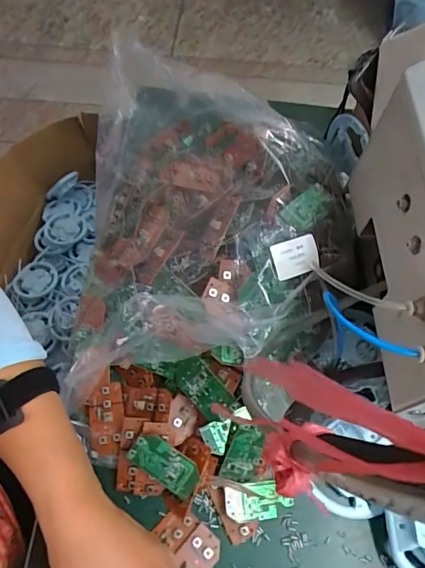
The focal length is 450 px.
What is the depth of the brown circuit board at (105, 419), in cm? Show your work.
Opposite edges: (103, 382), (107, 458)
Physical size ~ 6.6 cm
Size in the image = sqrt((107 - 103)**2 + (458 - 382)**2) = 76 px
Distance = focal length * physical size / size in the image = 450 * 6.6 / 76 = 39.1 cm
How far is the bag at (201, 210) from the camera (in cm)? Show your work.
Opposite edges: (123, 42), (73, 413)
Physical size ~ 35.7 cm
Size in the image = sqrt((123 - 73)**2 + (413 - 42)**2) = 374 px
Distance = focal length * physical size / size in the image = 450 * 35.7 / 374 = 43.0 cm
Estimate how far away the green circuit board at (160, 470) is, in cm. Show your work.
Opposite edges: (134, 442), (196, 486)
Physical size ~ 6.2 cm
Size in the image = sqrt((196 - 134)**2 + (486 - 442)**2) = 76 px
Distance = focal length * physical size / size in the image = 450 * 6.2 / 76 = 36.7 cm
